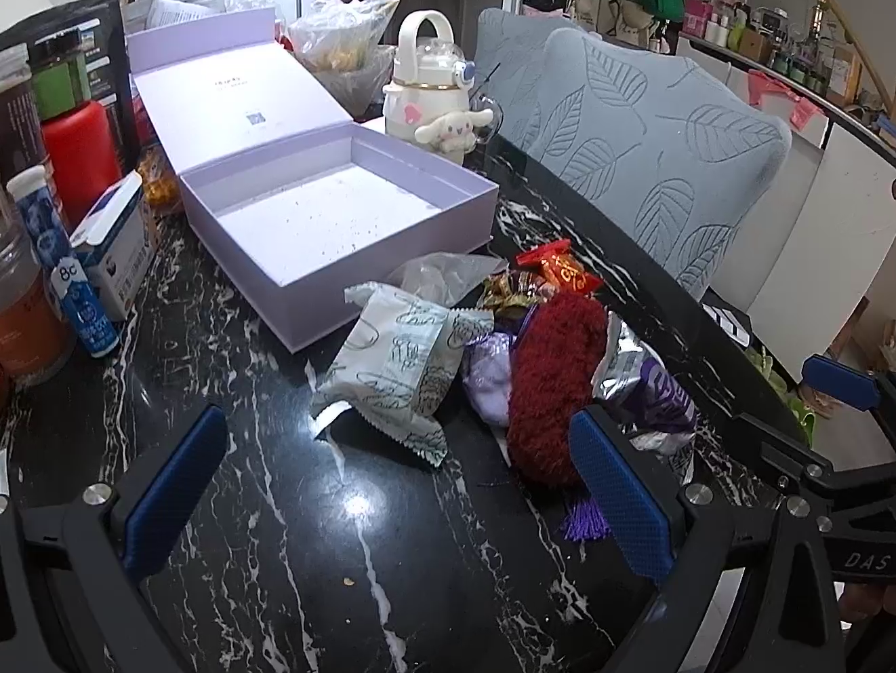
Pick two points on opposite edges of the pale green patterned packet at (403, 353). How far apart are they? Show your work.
Physical size: about 7.6 cm
Edges: (375, 427), (424, 299)
Size in pixels = sqrt((424 - 375)^2 + (427 - 299)^2) = 137 px
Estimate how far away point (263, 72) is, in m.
0.48
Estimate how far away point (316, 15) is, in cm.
53.3
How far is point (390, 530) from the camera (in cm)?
19.1
